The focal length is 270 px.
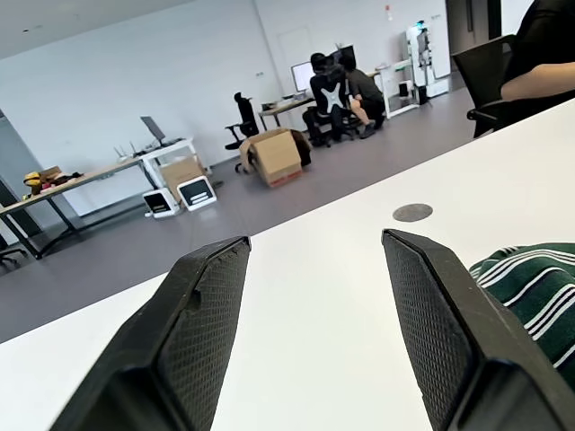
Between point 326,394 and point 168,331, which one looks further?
point 326,394

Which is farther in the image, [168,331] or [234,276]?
[234,276]

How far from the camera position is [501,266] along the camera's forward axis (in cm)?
22.0

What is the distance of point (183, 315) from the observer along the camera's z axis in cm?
5.9

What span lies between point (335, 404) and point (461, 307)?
21.1 centimetres

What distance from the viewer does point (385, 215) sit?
0.456m

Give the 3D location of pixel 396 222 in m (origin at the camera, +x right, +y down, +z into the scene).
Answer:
(0.159, -0.014, 0.431)

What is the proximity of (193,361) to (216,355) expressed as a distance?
0.012 m

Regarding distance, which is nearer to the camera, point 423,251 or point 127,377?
point 127,377

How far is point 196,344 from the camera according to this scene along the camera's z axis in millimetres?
63

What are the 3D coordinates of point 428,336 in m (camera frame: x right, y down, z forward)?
(0.033, 0.026, 0.068)

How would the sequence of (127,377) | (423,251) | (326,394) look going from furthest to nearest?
(326,394)
(423,251)
(127,377)

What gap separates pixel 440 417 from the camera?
0.061 metres

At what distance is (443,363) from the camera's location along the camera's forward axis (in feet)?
0.201

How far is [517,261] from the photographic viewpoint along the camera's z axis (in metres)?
0.215

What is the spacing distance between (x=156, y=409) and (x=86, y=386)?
1.4 centimetres

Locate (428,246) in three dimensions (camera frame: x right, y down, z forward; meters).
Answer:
(0.036, 0.004, 0.073)

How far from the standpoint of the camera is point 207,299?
7.0 cm

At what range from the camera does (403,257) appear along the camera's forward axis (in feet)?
0.266

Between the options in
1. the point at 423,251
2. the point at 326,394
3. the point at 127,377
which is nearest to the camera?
the point at 127,377

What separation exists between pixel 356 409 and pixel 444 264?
7.95 inches

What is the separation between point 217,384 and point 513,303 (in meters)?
0.215

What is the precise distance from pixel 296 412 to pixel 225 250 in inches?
8.13
